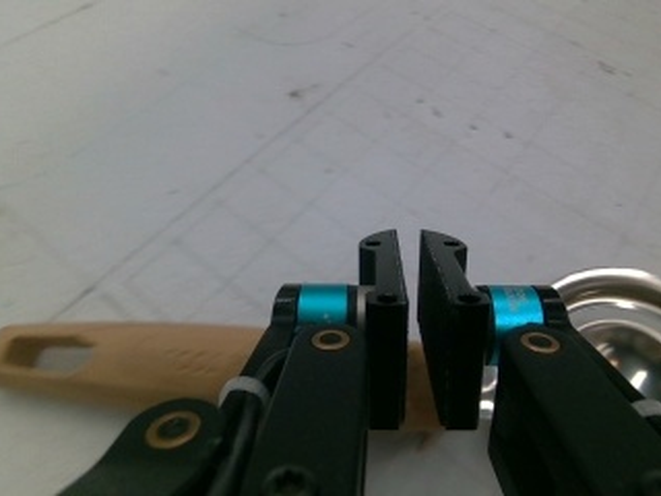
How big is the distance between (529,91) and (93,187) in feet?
0.584

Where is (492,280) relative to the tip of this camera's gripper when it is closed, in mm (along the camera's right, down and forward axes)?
(34, 3, 29)

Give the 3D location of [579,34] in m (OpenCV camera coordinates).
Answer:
(0.125, -0.108, 0.215)

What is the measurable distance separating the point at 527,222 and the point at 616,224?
0.109 ft

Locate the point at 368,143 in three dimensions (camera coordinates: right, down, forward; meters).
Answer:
(0.015, -0.040, 0.173)

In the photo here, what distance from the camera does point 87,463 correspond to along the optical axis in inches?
4.52

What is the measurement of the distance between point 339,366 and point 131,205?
12.1 cm

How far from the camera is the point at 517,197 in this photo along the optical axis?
160 millimetres

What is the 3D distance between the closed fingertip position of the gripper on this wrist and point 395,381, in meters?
0.039

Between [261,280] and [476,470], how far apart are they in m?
0.081

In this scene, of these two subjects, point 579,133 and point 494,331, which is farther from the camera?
point 579,133

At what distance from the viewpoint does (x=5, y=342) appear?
119 millimetres

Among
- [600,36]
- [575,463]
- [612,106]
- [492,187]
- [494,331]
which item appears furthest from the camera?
[600,36]

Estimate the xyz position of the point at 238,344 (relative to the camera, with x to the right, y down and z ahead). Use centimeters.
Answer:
(-2.2, 2.3, 11.2)

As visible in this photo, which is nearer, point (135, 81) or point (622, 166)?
point (622, 166)

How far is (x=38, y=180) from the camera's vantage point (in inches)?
6.38

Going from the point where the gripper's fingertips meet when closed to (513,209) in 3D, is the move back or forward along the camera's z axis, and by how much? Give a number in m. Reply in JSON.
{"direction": "forward", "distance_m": 0.044}

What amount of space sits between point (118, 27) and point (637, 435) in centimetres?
24.0

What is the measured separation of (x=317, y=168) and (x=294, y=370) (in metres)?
0.114

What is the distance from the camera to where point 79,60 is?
0.197 meters

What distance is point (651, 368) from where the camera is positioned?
111 millimetres

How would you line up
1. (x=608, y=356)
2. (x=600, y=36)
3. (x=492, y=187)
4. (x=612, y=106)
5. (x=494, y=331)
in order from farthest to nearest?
1. (x=600, y=36)
2. (x=612, y=106)
3. (x=492, y=187)
4. (x=608, y=356)
5. (x=494, y=331)

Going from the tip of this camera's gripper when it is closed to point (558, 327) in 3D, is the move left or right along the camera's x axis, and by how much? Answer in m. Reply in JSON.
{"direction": "right", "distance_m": 0.021}

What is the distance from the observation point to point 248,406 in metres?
0.062

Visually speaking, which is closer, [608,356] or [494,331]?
[494,331]

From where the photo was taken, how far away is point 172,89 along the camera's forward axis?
0.616ft

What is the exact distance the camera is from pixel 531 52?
206mm
